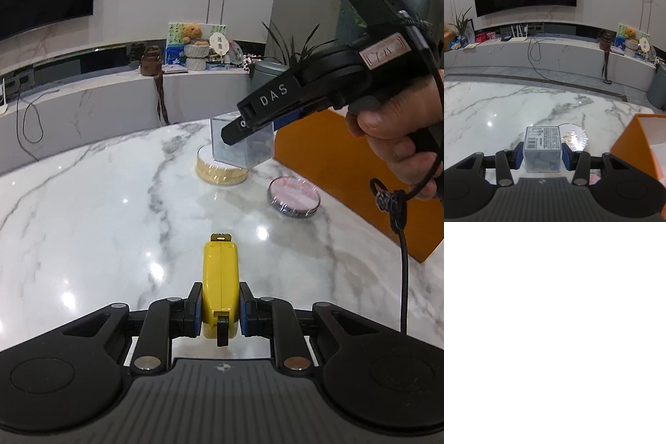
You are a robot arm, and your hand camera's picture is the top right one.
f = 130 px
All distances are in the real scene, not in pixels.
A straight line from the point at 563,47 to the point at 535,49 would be twenty-nine centimetres long.
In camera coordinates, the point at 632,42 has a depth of ninety-three centimetres.
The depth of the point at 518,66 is one hundred thirty-five centimetres.
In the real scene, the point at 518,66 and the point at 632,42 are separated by one hundred twenty-four centimetres, point to point.
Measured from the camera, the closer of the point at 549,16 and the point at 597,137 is the point at 597,137.
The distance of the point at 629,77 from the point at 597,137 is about one hundred thirteen centimetres.
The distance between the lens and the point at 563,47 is one hundred ten centimetres.
